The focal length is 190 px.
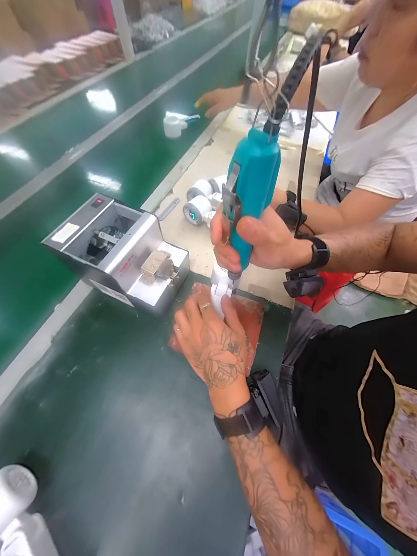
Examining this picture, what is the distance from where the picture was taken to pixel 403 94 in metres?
0.370

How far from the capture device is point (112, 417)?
293 mm

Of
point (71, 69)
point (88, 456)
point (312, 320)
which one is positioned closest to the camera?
point (88, 456)

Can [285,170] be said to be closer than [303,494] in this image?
No

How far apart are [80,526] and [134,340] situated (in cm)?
23.0

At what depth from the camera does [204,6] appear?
5.018 ft

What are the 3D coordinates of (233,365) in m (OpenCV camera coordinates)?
(0.035, 0.122, 0.264)

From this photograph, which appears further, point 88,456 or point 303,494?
point 88,456

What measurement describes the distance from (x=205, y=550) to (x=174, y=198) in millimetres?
651

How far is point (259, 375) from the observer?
286mm

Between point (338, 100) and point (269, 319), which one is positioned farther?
point (338, 100)

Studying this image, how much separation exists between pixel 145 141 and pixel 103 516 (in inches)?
60.78

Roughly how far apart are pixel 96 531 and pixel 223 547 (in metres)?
0.165

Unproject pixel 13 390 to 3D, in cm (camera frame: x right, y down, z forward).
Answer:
(-31.0, 17.8, 30.0)

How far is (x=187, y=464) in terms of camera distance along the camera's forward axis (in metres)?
0.273

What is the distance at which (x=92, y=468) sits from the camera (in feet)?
0.875

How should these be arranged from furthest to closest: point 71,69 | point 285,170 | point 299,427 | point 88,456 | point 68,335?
point 71,69, point 285,170, point 299,427, point 68,335, point 88,456

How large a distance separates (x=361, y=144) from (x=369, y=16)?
1.197m

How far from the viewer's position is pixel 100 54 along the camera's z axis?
3.123ft

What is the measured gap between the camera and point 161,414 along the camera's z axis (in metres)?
0.296

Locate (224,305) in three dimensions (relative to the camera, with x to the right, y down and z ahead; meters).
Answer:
(0.027, 0.045, 0.316)

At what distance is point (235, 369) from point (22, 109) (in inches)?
47.81

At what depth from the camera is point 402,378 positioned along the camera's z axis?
0.217 m
